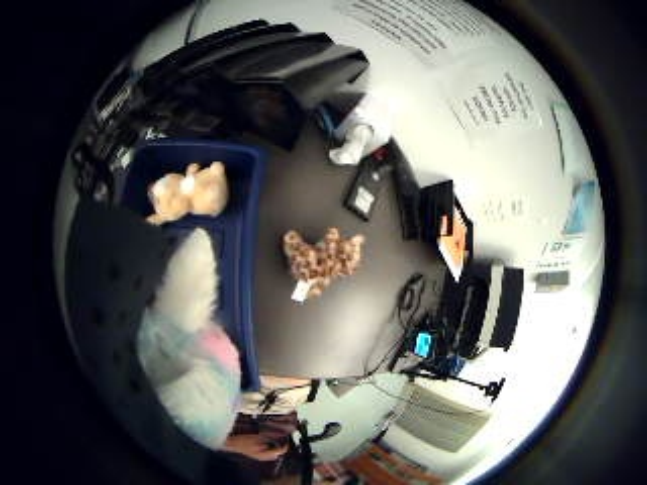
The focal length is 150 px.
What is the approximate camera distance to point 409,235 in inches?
18.84

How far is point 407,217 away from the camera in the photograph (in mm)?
494
